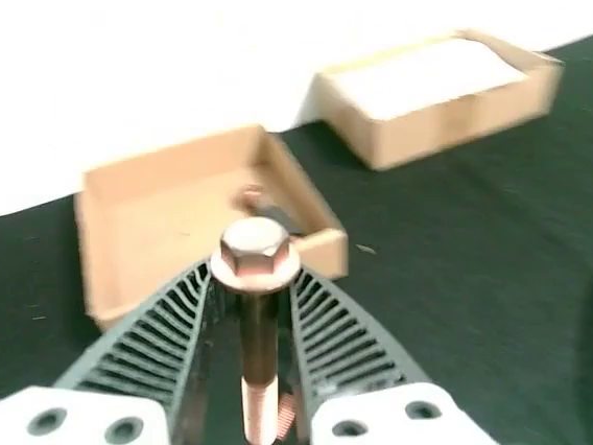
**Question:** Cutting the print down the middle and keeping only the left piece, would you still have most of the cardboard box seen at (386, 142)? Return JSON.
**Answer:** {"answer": "no"}

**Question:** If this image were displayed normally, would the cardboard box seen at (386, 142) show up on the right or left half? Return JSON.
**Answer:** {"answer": "right"}

